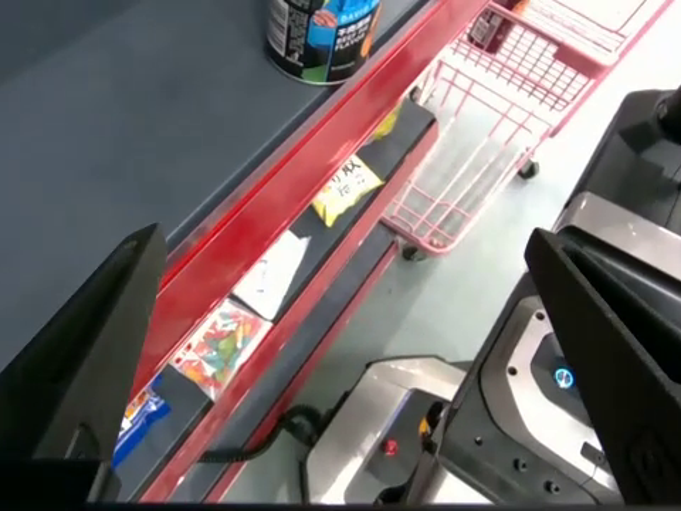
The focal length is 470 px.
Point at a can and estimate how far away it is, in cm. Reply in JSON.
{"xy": [319, 29], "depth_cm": 25.5}
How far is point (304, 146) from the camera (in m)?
0.266
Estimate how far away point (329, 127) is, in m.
0.279
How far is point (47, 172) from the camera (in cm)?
23.6
